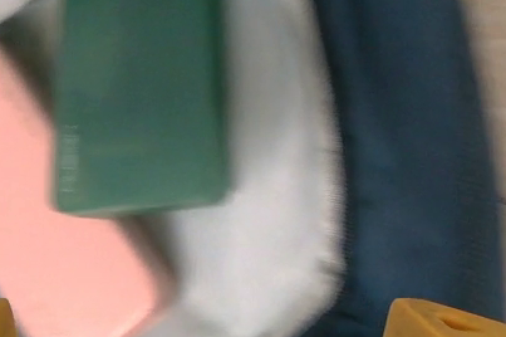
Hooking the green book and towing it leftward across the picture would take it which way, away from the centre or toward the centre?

away from the centre

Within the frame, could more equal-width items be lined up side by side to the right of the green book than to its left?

yes

